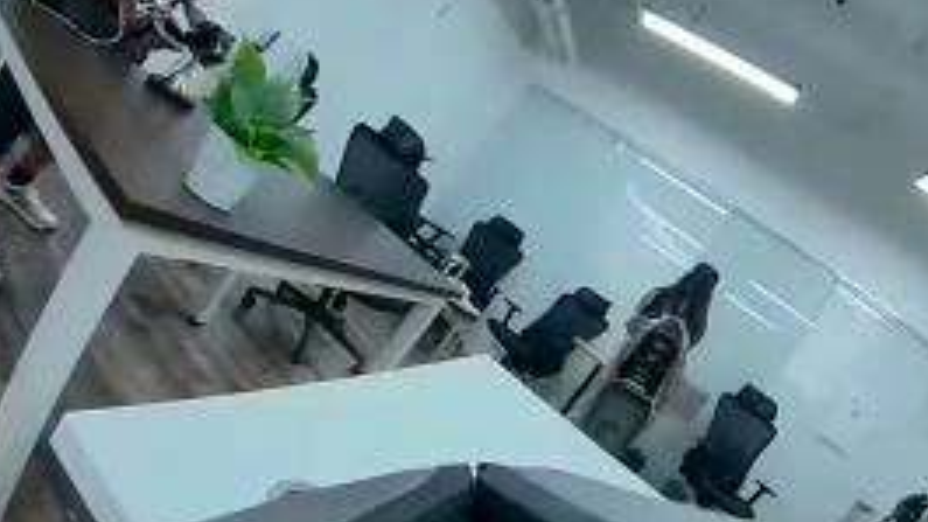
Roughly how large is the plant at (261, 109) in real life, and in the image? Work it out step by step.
Real size ≈ 18.4 cm
Endpoints: (224, 72), (316, 164)
Size in pixels = √((316 − 224)² + (164 − 72)²) = 130 px
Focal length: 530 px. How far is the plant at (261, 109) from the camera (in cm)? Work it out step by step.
Distance = focal length × real size / size in pixels = 530 × 18.4 / 130 = 75.0 cm
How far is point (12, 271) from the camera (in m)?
1.302
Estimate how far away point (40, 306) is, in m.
1.284
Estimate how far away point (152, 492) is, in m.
0.229
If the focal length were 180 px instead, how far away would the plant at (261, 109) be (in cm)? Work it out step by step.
Distance = focal length × real size / size in pixels = 180 × 18.4 / 130 = 25.5 cm
